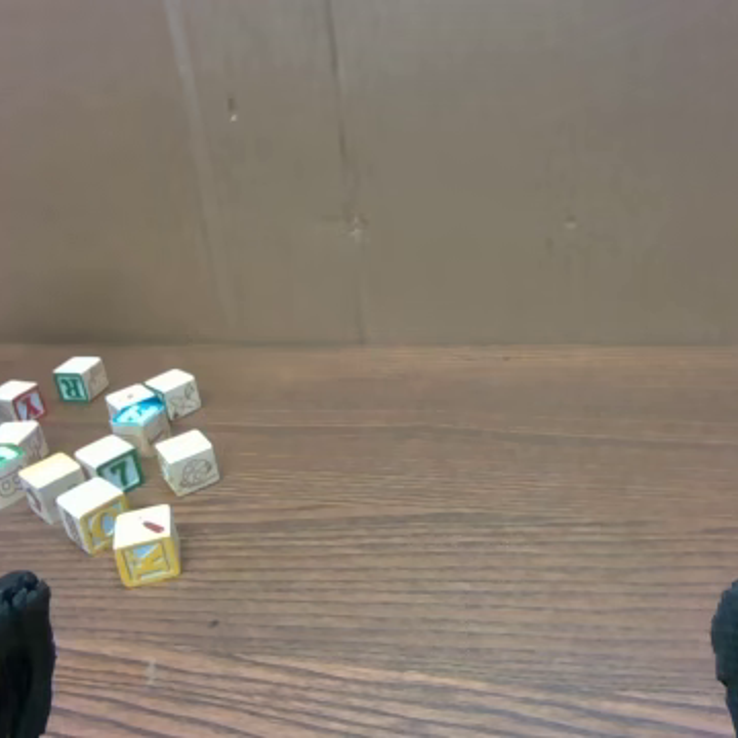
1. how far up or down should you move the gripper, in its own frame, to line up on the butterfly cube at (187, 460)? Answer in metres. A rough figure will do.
In the gripper frame, the vertical correction needed to align with the butterfly cube at (187, 460) is 0.17 metres down.
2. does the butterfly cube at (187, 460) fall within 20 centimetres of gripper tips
No.
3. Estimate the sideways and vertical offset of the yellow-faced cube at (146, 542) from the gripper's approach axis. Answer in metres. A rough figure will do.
The in-plane displacement from the gripper axis to the yellow-faced cube at (146, 542) amounts to 0.14 metres left and 0.17 metres down.
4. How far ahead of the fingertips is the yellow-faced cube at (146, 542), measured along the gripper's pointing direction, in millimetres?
Estimated 217 millimetres.
